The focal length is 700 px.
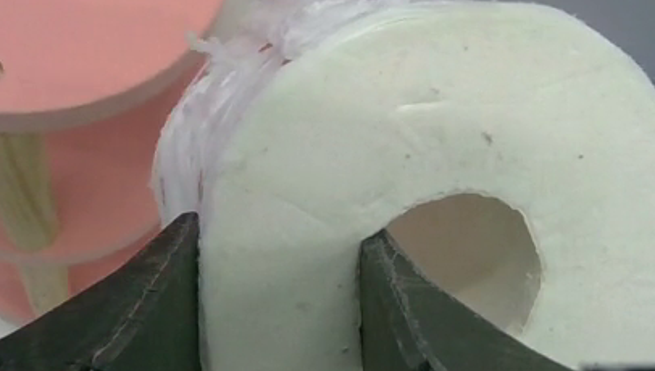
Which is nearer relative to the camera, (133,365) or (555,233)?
(133,365)

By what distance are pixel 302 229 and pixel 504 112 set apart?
0.04 m

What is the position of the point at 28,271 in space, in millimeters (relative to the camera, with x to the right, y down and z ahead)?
(-186, 53, 430)

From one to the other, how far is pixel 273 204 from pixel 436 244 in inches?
1.76

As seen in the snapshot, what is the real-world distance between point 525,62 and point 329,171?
0.136 ft

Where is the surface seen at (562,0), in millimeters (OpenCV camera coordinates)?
(249, -197, 739)

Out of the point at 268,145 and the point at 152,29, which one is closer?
the point at 268,145

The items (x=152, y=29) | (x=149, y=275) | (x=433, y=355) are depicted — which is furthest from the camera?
(x=152, y=29)

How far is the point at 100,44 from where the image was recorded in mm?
271

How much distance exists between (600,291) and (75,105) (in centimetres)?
19.5

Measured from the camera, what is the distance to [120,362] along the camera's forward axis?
78 millimetres

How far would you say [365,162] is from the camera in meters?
0.13

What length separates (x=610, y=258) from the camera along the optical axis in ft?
0.48

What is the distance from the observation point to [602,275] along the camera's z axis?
0.15m

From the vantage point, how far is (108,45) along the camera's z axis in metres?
0.27

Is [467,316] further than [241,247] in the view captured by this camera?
No

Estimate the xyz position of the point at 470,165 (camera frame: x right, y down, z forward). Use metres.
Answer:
(0.027, -0.004, 0.131)

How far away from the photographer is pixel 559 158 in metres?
0.14

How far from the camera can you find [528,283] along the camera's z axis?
146mm

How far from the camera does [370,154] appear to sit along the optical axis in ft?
0.42

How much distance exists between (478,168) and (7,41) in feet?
0.68

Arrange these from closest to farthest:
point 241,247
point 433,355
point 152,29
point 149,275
point 433,355
point 149,275
point 241,247
point 152,29
